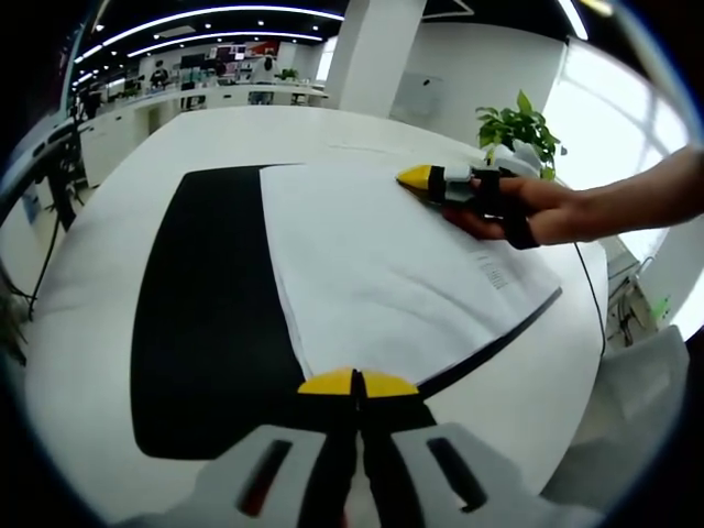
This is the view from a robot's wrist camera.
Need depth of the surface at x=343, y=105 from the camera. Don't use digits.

two hundred twenty-eight centimetres

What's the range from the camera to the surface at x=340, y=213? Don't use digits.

twenty-three centimetres

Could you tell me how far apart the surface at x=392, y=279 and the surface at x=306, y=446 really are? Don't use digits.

fourteen centimetres

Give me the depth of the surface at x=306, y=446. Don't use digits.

five centimetres

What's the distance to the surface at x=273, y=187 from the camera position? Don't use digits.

twenty-five centimetres

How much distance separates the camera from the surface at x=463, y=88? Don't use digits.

two hundred four centimetres

